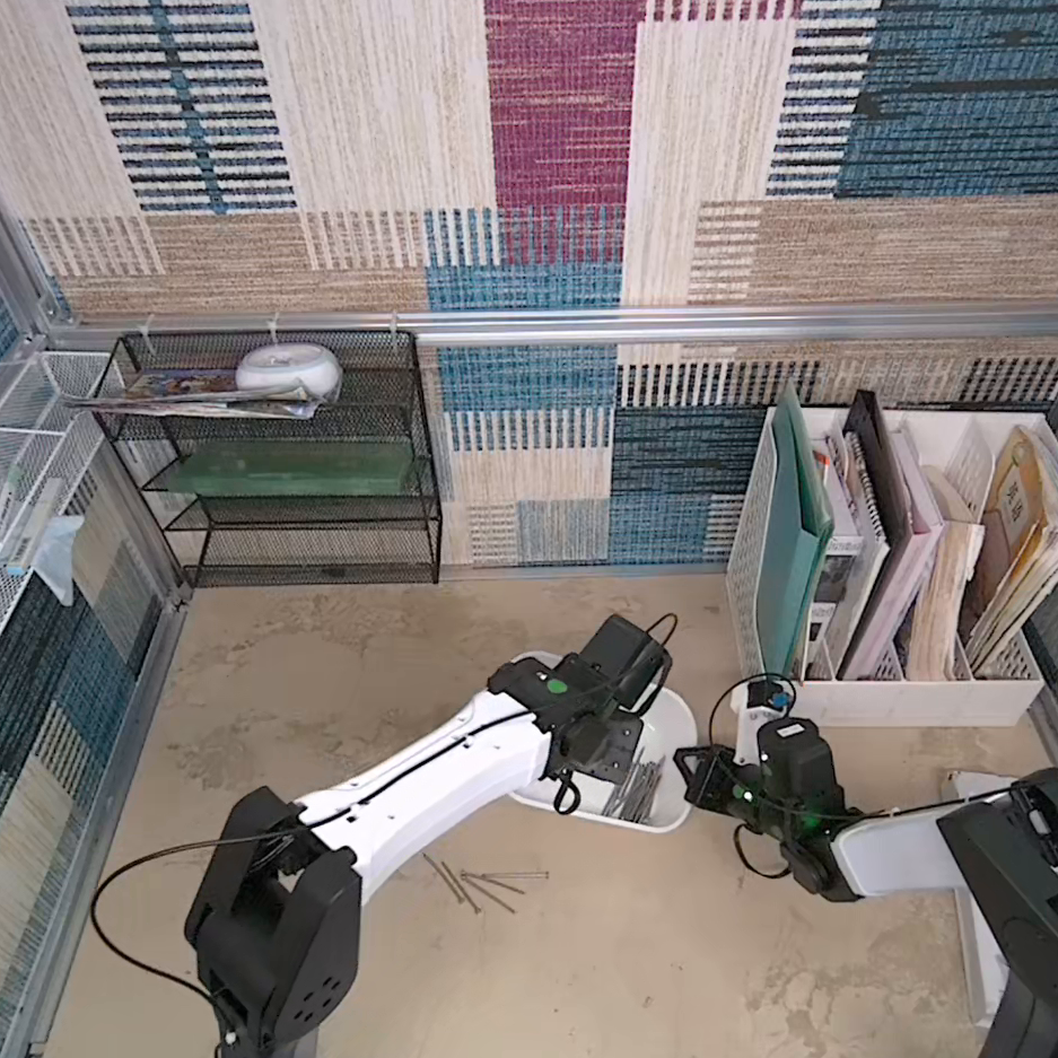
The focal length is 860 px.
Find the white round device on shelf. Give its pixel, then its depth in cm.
(306, 368), 89.9 cm
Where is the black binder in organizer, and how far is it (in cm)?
(865, 426), 94.3 cm
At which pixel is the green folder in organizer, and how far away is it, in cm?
(795, 533), 83.5 cm
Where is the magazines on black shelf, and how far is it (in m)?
(291, 384), 0.804 m
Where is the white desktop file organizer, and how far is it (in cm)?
(890, 569), 86.9 cm
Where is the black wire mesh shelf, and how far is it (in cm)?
(262, 458), 108.9 cm
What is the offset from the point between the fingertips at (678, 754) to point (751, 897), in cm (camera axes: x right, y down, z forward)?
7.1, 14.7, -5.6
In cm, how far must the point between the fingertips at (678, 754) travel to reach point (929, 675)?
30.7
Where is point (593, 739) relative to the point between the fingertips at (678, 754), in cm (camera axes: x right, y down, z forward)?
-11.3, -5.1, -32.7
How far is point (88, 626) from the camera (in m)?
1.052
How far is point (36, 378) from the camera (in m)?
0.909
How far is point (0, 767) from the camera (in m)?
0.880
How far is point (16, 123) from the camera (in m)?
0.799
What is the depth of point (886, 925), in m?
0.908
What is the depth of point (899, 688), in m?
0.994
